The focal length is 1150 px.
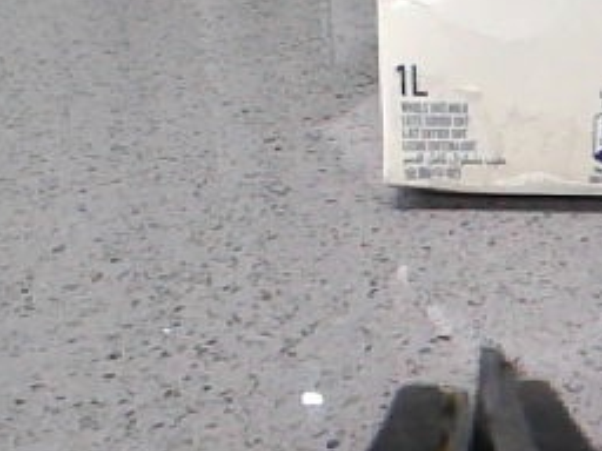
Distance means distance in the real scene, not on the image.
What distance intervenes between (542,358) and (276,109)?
0.163 metres

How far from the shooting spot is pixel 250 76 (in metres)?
0.409

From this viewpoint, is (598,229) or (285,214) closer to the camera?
(598,229)

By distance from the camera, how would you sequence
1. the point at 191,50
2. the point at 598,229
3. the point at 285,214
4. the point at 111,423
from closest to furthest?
the point at 111,423
the point at 598,229
the point at 285,214
the point at 191,50

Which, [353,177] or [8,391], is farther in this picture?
[353,177]

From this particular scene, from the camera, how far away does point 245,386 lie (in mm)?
249

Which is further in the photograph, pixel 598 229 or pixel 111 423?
pixel 598 229

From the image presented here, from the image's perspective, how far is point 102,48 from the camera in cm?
44.5

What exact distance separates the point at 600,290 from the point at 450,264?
3.8cm

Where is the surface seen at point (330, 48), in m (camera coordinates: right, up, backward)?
(0.011, 0.066, -0.430)

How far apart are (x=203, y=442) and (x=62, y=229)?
105 mm

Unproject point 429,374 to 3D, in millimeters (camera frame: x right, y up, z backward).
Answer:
(27, -32, -246)

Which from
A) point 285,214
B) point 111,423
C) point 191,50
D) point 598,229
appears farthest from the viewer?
point 191,50

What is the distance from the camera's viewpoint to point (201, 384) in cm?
25.1

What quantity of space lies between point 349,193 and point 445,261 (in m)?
0.048

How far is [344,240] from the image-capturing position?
11.79 inches

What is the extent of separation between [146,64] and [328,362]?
0.204 m

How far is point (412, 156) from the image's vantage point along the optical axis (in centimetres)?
30.3

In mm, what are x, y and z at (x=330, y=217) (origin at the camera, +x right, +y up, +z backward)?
(8, 2, -312)

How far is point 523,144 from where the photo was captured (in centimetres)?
29.5

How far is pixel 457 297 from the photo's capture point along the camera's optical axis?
0.271 m

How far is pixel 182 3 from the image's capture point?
19.23 inches

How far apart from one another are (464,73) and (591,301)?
0.068 meters
